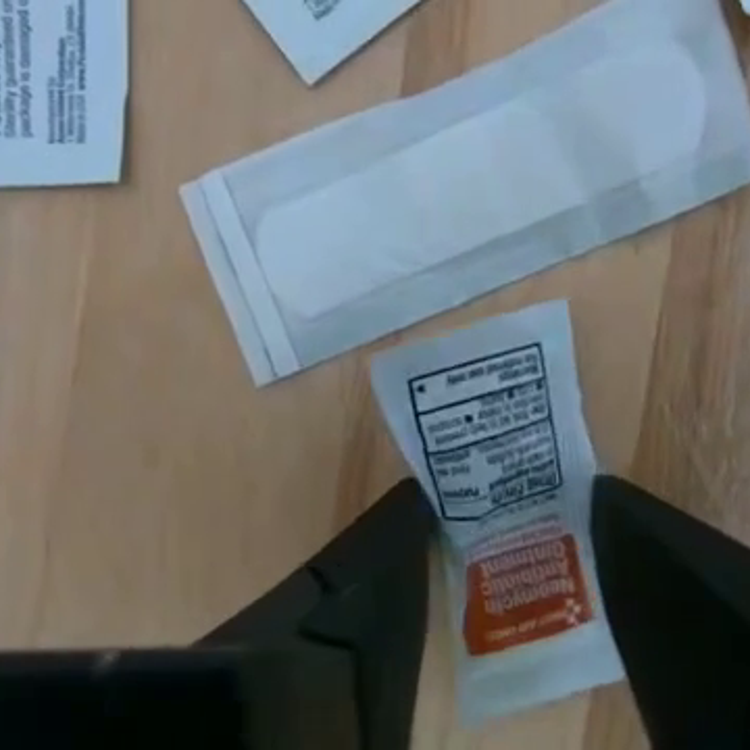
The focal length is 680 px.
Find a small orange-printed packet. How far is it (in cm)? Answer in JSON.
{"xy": [505, 519], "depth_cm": 10.6}
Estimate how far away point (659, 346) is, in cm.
10.5
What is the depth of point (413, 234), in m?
0.10
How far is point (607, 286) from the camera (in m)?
0.10
